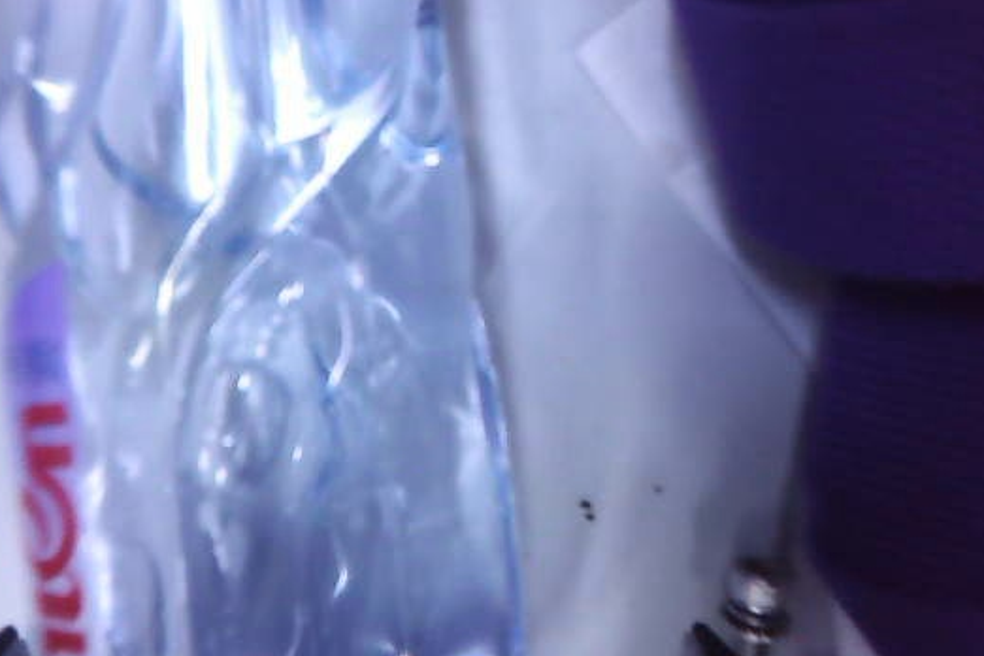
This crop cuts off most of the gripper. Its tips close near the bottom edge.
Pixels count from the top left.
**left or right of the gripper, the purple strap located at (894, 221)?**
right

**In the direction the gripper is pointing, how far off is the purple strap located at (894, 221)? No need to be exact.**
3 cm

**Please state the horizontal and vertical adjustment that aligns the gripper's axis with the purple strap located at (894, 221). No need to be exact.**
right by 6 cm, up by 4 cm

